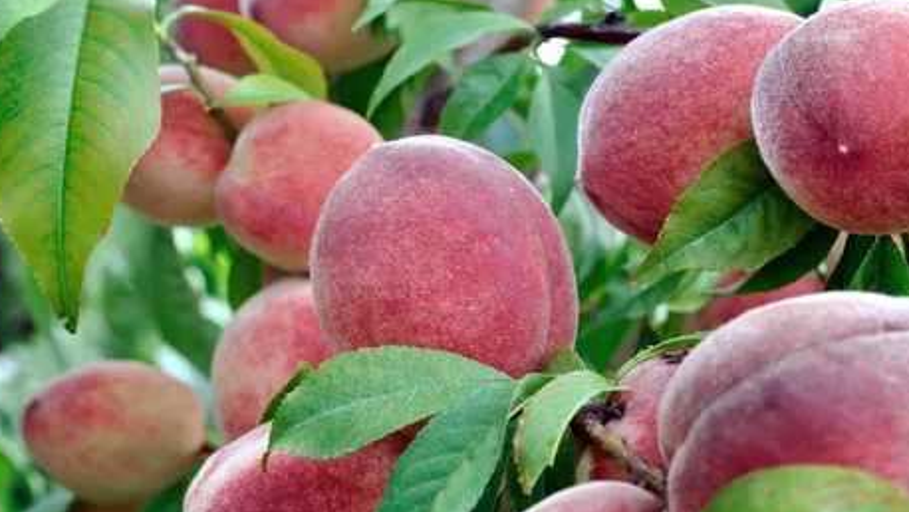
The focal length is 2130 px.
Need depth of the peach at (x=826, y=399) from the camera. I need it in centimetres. roughly 46.8 centimetres
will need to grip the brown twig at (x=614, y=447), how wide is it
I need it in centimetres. roughly 0.5 centimetres
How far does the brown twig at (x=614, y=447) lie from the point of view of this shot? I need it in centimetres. roughly 54.0 centimetres
